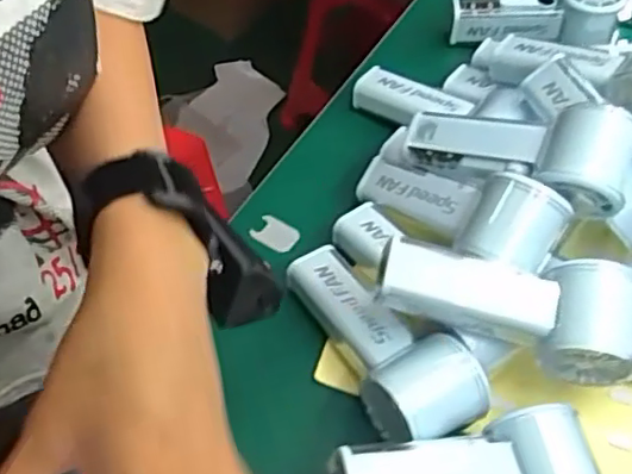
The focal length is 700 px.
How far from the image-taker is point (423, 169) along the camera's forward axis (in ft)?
1.752

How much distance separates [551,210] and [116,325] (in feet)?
1.010

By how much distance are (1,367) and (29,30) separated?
0.299 meters

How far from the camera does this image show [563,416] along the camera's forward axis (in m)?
0.408

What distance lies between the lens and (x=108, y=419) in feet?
0.729

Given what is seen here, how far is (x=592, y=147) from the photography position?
18.13 inches

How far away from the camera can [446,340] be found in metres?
0.426

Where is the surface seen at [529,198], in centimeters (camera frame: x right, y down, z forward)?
(13.3, -2.4, 45.1)

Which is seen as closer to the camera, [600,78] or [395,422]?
[395,422]

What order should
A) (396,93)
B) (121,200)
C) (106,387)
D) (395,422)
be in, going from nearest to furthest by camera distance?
1. (106,387)
2. (121,200)
3. (395,422)
4. (396,93)

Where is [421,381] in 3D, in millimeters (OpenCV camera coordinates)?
(63, 86, 419)

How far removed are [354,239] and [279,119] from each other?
3.780 ft

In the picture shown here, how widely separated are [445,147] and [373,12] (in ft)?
2.889

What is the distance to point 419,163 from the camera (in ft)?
1.761

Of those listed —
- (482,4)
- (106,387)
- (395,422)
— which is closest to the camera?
(106,387)

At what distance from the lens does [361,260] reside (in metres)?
0.507

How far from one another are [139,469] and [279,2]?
5.233 ft

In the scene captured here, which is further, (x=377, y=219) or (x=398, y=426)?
(x=377, y=219)

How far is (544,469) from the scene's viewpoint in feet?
1.279

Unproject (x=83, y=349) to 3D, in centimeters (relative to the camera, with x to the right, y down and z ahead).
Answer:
(-7.8, 3.8, 23.1)

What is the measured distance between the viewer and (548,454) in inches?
15.59

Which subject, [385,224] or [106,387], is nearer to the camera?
[106,387]

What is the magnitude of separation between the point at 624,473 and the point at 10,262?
394 mm
